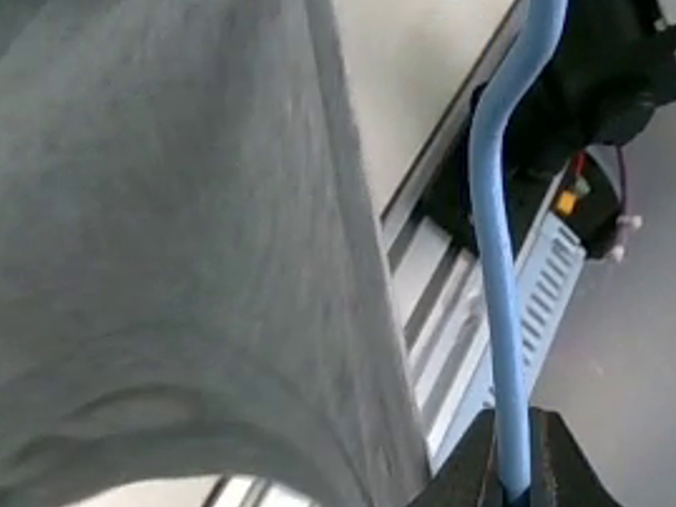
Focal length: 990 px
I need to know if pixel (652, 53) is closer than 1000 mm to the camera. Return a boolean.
True
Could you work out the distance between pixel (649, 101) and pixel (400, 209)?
About 156 mm.
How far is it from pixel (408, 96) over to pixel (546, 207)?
About 118 mm.
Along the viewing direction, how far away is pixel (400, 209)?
About 584 mm.
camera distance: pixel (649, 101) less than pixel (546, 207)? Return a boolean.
True
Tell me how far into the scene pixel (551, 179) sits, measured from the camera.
About 649 mm.
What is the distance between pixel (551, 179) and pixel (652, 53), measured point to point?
About 144 mm.
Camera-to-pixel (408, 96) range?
About 623 mm.
